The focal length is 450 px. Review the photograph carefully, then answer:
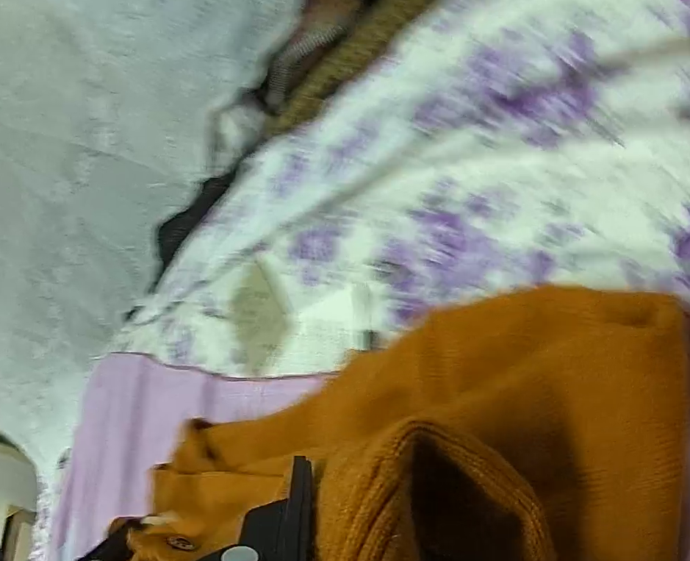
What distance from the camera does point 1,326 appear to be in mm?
732

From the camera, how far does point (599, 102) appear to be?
13.0cm

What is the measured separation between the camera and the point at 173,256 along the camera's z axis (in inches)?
25.37

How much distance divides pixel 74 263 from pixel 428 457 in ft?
2.395

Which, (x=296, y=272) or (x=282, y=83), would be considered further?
(x=282, y=83)

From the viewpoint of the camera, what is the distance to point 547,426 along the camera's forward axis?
0.094 metres

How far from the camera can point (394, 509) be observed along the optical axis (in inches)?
2.92

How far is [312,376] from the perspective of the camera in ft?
0.762

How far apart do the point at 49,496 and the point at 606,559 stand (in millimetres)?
1278

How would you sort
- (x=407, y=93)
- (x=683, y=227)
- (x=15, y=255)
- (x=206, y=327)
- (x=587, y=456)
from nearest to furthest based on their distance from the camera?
(x=587, y=456)
(x=683, y=227)
(x=407, y=93)
(x=206, y=327)
(x=15, y=255)

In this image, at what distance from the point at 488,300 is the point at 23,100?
598 mm

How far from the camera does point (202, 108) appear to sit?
0.464 metres

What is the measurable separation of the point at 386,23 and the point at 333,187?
231 millimetres

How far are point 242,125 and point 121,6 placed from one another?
19.8cm

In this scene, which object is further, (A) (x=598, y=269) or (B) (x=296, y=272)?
(B) (x=296, y=272)

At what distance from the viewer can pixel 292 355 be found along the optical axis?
25.1cm

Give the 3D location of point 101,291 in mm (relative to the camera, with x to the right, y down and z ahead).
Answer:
(-414, 6, 699)

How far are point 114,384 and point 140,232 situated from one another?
223 mm

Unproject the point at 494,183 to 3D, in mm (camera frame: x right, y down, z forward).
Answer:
(60, -41, 176)

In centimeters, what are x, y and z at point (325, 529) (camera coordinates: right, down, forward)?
(-0.3, 4.7, 7.6)

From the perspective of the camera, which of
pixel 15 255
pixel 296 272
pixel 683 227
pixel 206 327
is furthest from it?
pixel 15 255

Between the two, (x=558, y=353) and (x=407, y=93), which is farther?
(x=407, y=93)

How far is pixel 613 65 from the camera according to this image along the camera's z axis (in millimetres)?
125
